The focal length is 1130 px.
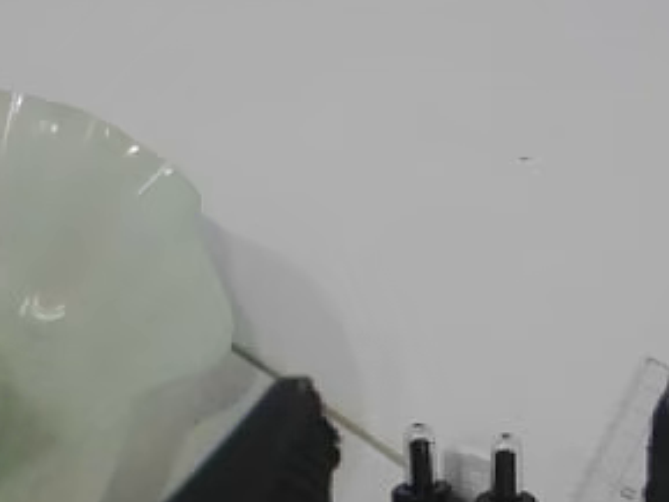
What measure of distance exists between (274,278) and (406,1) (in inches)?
9.19

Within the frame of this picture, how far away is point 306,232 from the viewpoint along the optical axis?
45.2cm

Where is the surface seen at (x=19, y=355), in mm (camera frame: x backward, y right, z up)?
(-391, -100, -33)

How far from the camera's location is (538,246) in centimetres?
45.2

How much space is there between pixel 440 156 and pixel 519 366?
128mm

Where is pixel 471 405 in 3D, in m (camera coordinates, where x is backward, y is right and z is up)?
(-0.387, 0.046, -0.053)

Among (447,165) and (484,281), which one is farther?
(447,165)

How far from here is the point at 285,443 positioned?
0.333ft

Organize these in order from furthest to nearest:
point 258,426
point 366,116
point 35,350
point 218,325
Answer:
point 366,116 → point 35,350 → point 218,325 → point 258,426

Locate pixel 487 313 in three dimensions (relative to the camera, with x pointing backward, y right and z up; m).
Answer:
(-0.422, 0.057, -0.024)

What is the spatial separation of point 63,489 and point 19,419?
3.4cm

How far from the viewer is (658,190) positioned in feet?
1.589

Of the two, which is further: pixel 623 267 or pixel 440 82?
pixel 440 82

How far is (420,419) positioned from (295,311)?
0.067 metres

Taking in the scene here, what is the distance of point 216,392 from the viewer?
0.389 meters

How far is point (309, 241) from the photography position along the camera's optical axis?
1.471 ft

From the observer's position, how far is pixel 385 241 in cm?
45.1

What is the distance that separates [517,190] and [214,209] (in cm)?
12.6

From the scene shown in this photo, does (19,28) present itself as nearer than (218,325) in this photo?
No

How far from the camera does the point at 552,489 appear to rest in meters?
0.360

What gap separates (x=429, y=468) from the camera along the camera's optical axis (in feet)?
0.714

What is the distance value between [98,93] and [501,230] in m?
0.191

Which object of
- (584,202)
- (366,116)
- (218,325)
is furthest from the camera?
(366,116)
